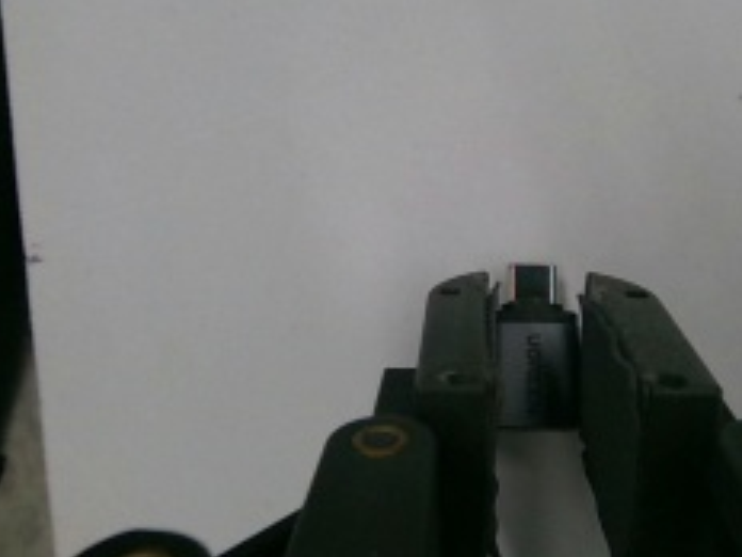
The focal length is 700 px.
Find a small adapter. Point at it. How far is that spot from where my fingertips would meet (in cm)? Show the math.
Where the fingertips would meet: pixel (520, 318), depth ≈ 11.2 cm
Small adapter: pixel (535, 324), depth ≈ 9.0 cm
Forward = object depth - fingertip depth = 9.0 - 11.2 = -2.2 cm
Right of the fingertips ≈ 0.0 cm
Down from the fingertips ≈ -0.1 cm
Distance = sqrt(forward^2 + right^2 + down^2) = sqrt((-2.2)^2 + 0.0^2 + (-0.1)^2) = 2.2 cm
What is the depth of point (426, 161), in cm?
12.5
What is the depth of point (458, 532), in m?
0.073
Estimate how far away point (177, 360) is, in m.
0.118
